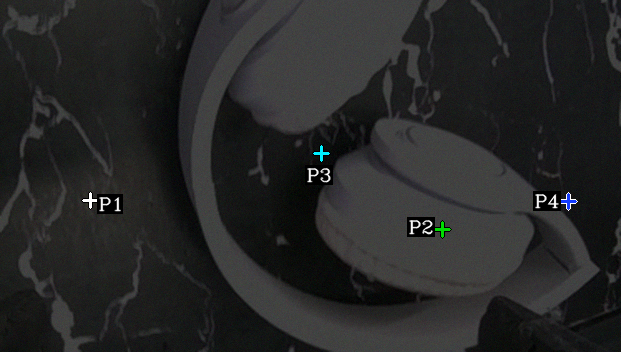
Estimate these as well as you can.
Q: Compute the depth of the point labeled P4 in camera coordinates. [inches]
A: 15.3
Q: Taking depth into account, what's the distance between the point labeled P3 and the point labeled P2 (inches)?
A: 2.9
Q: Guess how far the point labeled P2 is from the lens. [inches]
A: 10.5
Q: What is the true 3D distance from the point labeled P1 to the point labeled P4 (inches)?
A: 9.8
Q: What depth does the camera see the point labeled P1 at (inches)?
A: 10.8
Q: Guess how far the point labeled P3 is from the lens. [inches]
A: 12.5
